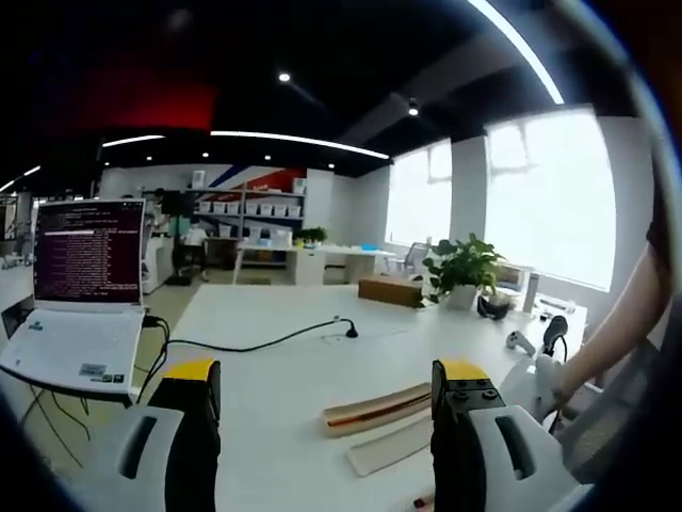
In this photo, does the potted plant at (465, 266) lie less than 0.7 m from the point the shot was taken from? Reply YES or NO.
NO.
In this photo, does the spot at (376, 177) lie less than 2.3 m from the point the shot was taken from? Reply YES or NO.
NO.
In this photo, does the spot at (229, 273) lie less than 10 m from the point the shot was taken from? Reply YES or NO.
YES.
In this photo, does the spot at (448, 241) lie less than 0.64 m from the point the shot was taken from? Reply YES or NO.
NO.
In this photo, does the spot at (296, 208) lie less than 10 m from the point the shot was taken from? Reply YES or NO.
YES.
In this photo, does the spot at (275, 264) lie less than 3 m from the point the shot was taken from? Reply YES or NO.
NO.
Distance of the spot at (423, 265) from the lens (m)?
1.06 m.
